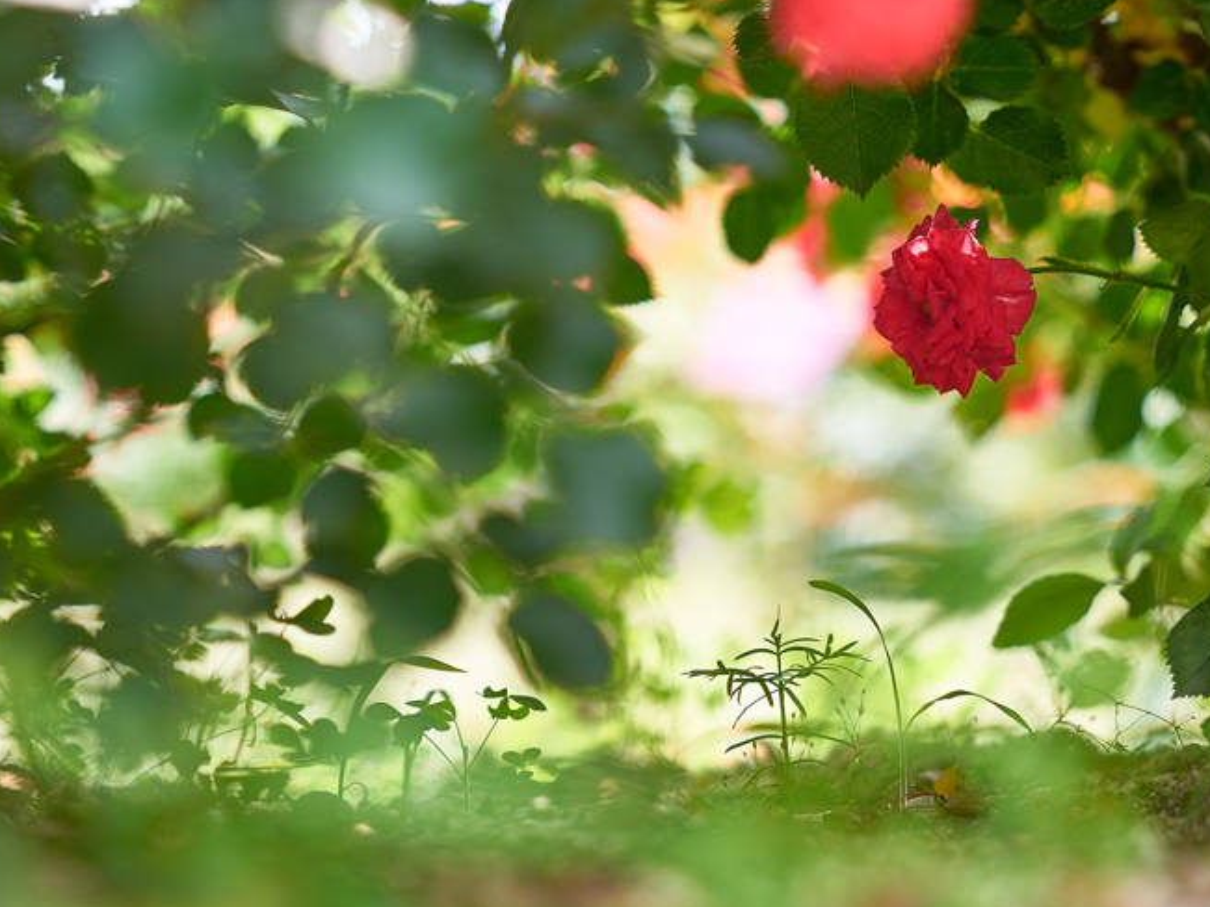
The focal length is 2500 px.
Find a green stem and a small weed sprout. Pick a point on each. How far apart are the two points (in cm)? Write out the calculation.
Green stem: at (1114, 277), depth: about 79.3 cm
Small weed sprout: at (781, 681), depth: about 87.9 cm
Offset across the image: about 17.0 cm
Depth offset = 87.9 - 79.3 = 8.6 cm
Straight-line distance = sqrt(offset across the image^2 + depth offset^2) = sqrt(17.0^2 + 8.6^2) = 19.1 cm
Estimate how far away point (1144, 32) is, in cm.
98.4
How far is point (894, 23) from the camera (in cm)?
68.1
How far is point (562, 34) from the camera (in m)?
0.732
